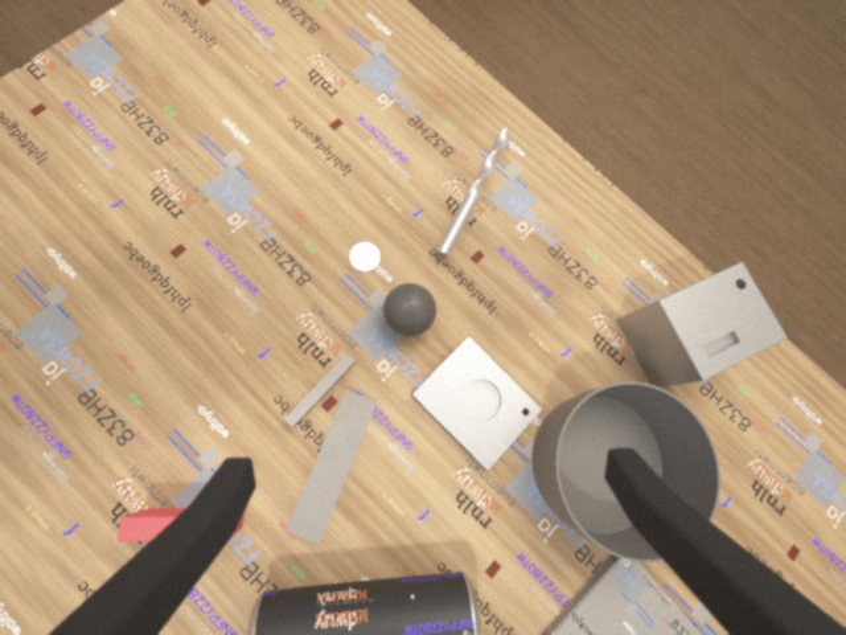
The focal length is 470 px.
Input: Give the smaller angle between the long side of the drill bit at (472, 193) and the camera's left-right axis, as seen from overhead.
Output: 63 degrees
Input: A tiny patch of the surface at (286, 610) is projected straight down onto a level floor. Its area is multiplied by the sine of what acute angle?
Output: 39 degrees
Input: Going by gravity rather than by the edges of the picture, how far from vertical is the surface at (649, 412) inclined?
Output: 6 degrees
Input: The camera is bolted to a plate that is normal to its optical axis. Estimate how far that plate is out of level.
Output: 15 degrees
